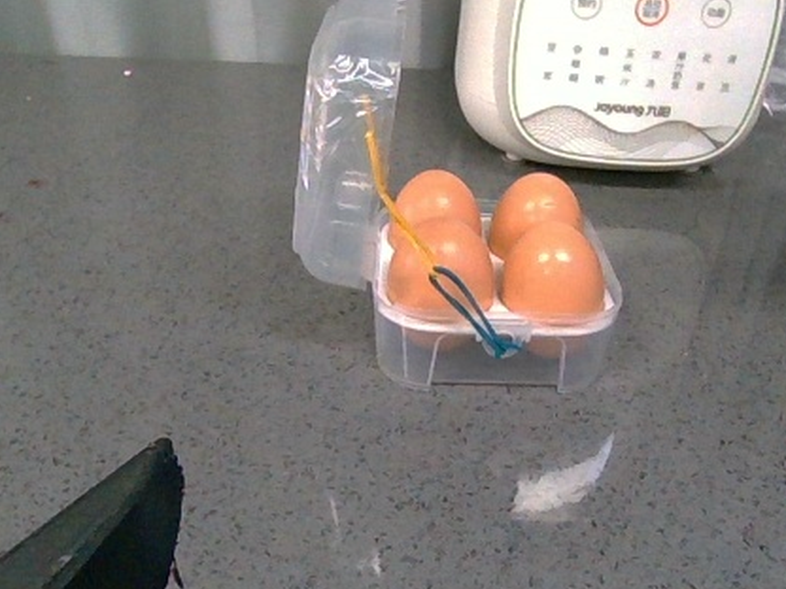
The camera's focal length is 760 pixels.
### On which side of the top egg at 537,199, right or left as the camera sees it, should a brace go so it doesn't tip when the gripper pulls it sideways?
left

### To open up the sideways distance to the top egg at 537,199, should the arm shift left or right as seen by the wrist camera?
left

